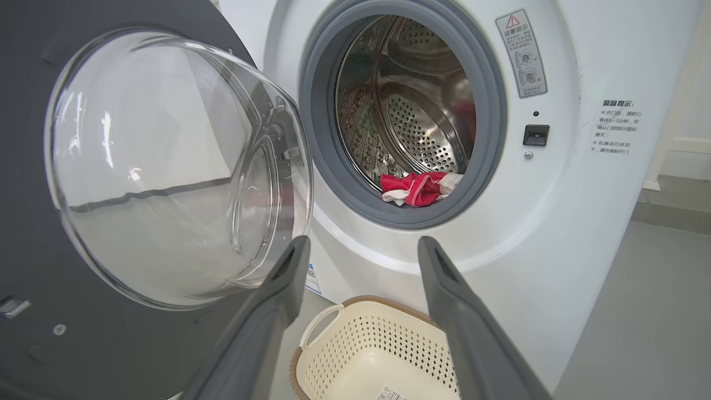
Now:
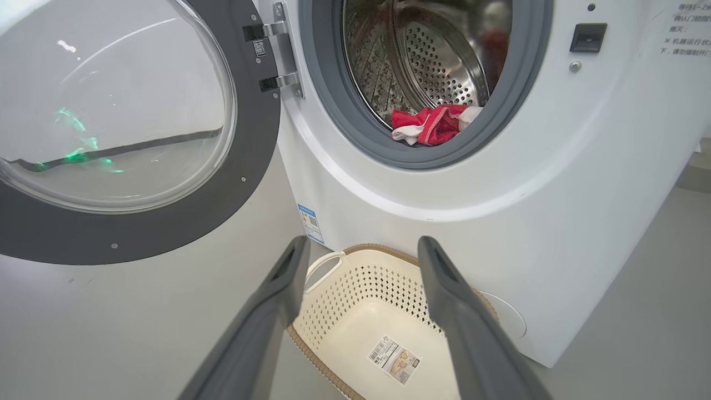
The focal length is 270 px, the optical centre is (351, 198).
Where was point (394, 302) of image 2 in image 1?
[392, 351]
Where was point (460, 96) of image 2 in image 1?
[439, 155]
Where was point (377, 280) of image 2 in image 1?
[375, 329]
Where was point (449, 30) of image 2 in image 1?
[426, 101]
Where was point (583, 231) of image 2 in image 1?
[552, 283]
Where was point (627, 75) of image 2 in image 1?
[567, 165]
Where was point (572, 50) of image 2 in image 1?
[524, 143]
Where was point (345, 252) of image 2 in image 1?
[344, 304]
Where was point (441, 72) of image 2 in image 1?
[421, 134]
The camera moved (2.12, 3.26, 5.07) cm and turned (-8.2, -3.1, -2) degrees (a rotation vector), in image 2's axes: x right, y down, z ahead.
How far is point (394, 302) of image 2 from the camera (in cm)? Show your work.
Same point in image 1: (392, 351)
Lens distortion: small
Corrected for the turn = (392, 351) rotated by (8.2, 3.1, 2) degrees = (399, 306)
Parallax in x = 399 - 394 = 5 px, too small to triangulate
Depth: about 53.3 cm
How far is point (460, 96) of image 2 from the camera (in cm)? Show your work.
Same point in image 1: (439, 155)
Lens distortion: small
Corrected for the turn = (439, 155) rotated by (8.2, 3.1, 2) degrees = (461, 116)
Parallax in y = 116 - 96 = 20 px
Pixels from centre = 116 - 198 = -82 px
Depth = (focal length * move down - pixels from centre * move ahead) / parallax = (270 * 3.26 - (-82) * 5.07) / 20 = (880.2 - (-415.74)) / 20 = 1295.94 / 20 = 64.8 cm
